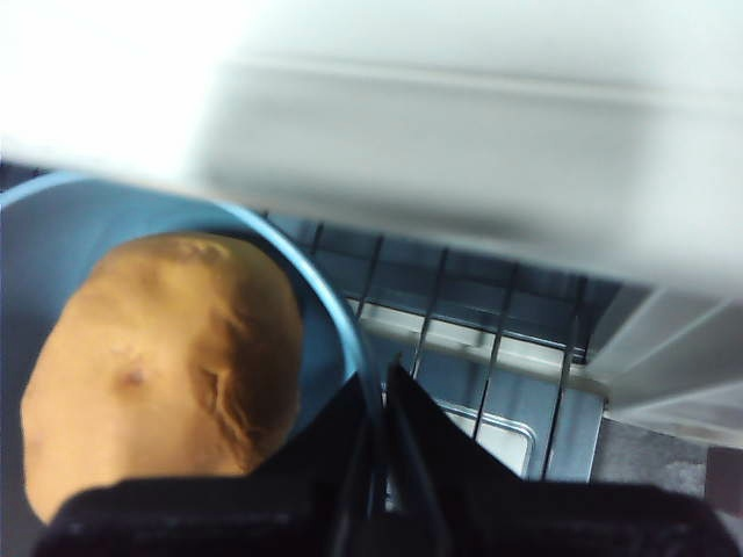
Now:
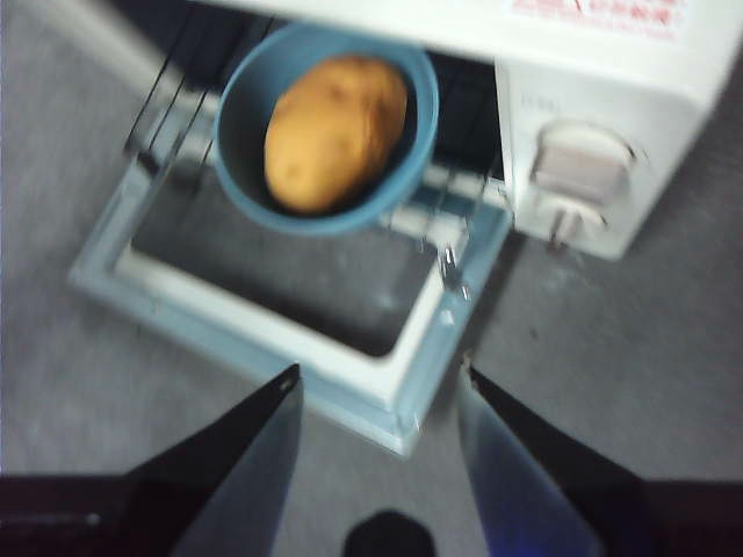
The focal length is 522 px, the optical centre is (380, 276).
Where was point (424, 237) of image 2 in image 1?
hidden
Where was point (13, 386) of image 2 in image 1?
out of view
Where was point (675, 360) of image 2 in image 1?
out of view
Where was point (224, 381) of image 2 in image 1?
out of view
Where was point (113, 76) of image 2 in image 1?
out of view
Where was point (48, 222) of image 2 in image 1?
out of view
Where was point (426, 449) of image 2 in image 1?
out of view
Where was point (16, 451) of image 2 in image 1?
out of view
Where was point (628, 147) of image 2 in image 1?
out of view
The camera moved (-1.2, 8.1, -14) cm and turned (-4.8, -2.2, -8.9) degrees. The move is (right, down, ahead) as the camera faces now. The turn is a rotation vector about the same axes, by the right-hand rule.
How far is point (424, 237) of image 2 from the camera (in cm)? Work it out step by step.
In image 1: hidden, so can't triangulate
Depth ≈ 37.0 cm
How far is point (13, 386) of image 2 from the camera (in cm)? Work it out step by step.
In image 1: out of view, so can't triangulate
Depth ≈ 44.3 cm
